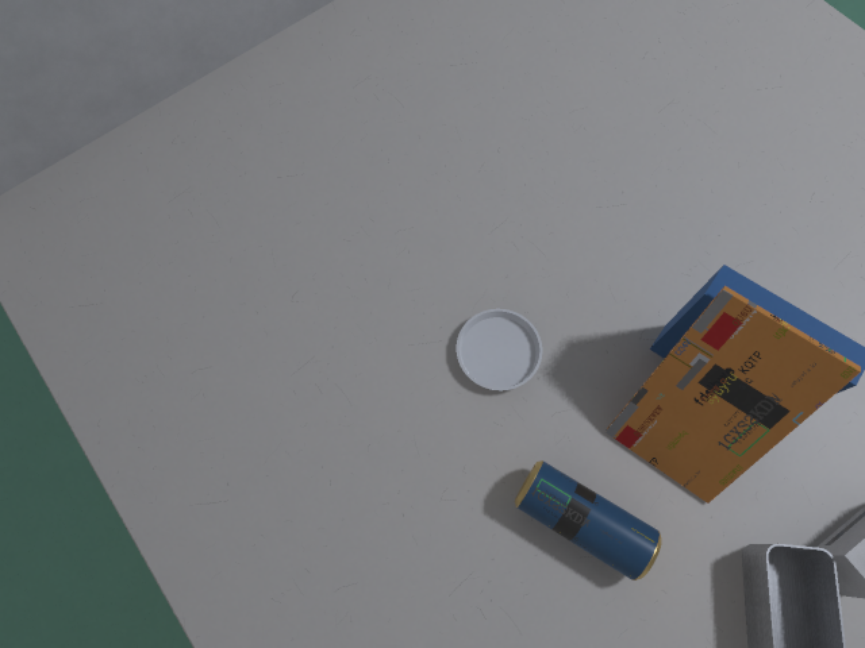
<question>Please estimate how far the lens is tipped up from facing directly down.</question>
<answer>20 degrees.</answer>
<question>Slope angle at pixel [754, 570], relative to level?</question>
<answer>90 degrees.</answer>
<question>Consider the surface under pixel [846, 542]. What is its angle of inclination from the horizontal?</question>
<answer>89 degrees.</answer>
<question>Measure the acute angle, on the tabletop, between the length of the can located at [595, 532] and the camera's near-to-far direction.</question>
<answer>54 degrees.</answer>
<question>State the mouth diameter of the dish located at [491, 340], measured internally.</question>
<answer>9 cm.</answer>
